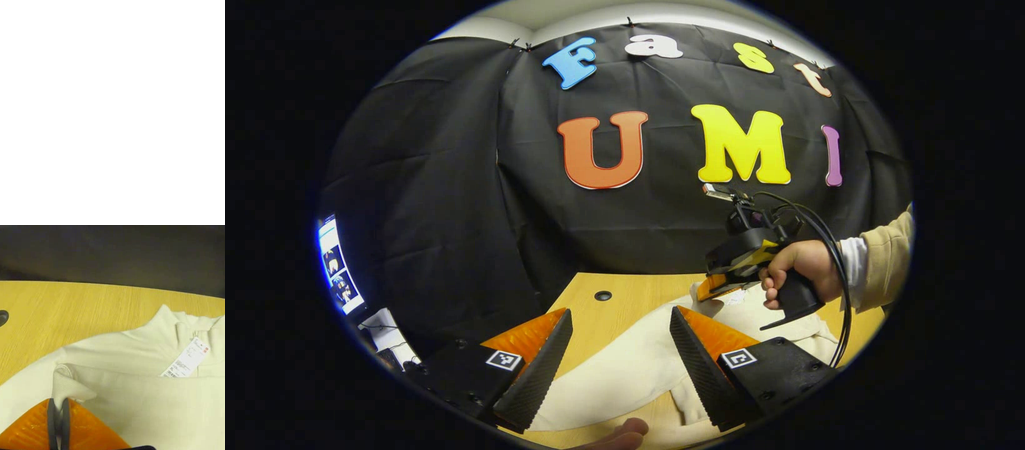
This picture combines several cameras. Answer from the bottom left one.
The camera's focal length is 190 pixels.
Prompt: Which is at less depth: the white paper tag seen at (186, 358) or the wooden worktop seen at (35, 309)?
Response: It looks like the white paper tag is nearer.

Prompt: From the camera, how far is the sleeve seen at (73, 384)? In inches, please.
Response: Depth: 6.2 inches.

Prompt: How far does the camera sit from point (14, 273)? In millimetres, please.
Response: 430 millimetres or so.

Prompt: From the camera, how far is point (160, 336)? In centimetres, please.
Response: 34.5 centimetres or so.

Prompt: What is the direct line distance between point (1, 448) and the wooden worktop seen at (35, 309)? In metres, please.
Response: Somewhere around 0.383 metres.

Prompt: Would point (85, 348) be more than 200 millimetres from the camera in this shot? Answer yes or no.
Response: Yes

